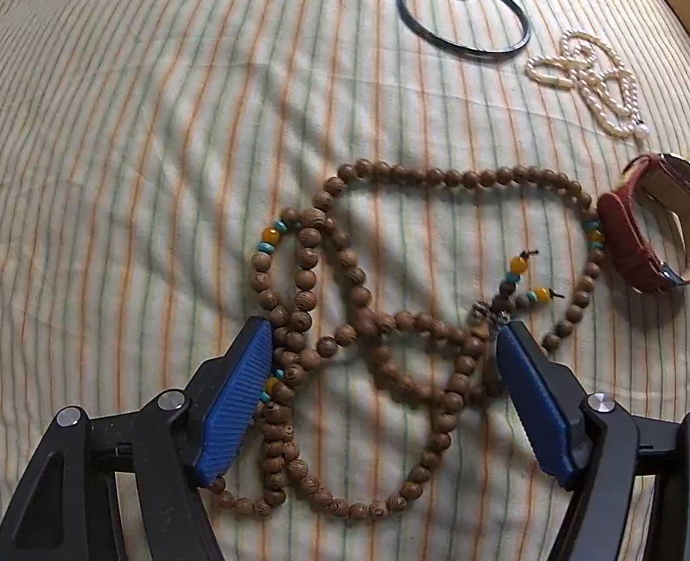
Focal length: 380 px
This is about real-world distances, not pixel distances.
How much is the distance from the spot at (238,521) to the spot at (624,259)?

approx. 16.8 centimeters

So how far away from us is the spot at (574,9) in this picture?

approx. 15.3 centimeters

distance camera the spot at (624,259)

approx. 11.6 centimeters

Which one is less deep in the scene, the spot at (380,68) or the spot at (650,471)?

the spot at (650,471)

The spot at (334,57) is it farther from camera than the spot at (238,521)? True or false?

true

distance from camera to the spot at (324,229)?

approx. 12.5 centimeters

